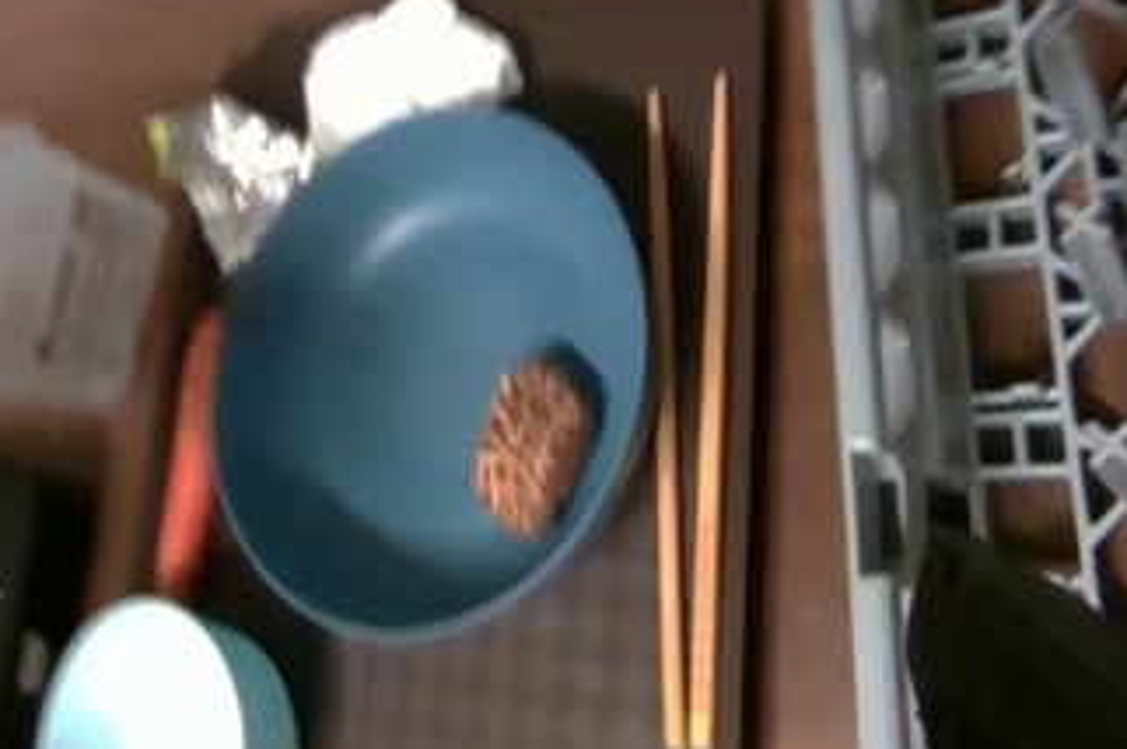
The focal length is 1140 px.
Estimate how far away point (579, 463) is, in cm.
41.6
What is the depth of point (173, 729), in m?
0.490
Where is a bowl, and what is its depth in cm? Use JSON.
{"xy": [442, 267], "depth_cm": 49.1}
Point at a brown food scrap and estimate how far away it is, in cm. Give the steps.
Pixel: (537, 442)
Edge pixels: (509, 530), (558, 369)
Size in pixels = sqrt((558 - 509)**2 + (530 - 369)**2) = 168 px
Physical size ~ 6.1 cm
Depth = focal length * physical size / size in pixels = 1140 * 6.1 / 168 = 41.4 cm
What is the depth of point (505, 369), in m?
0.457
